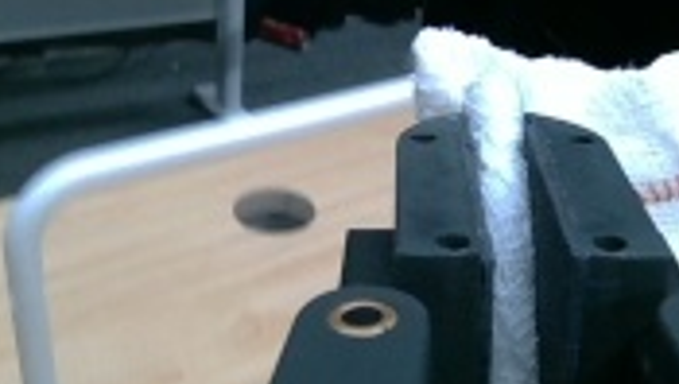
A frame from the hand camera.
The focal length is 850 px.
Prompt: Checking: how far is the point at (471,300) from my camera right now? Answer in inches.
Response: 3.0 inches

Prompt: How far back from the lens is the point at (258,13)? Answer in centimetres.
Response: 240.7 centimetres

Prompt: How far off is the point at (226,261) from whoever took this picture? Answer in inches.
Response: 18.7 inches

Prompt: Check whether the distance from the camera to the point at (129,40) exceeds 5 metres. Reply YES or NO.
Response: NO

